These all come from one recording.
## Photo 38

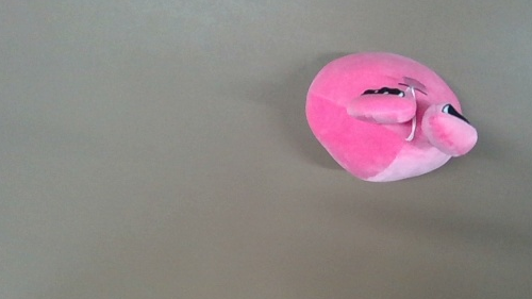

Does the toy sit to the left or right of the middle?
right
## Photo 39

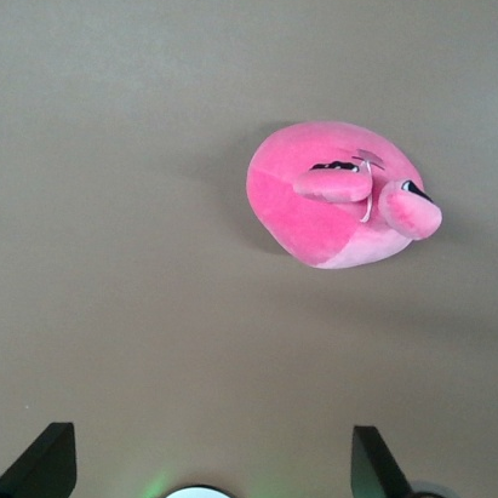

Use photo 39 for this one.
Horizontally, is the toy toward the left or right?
right
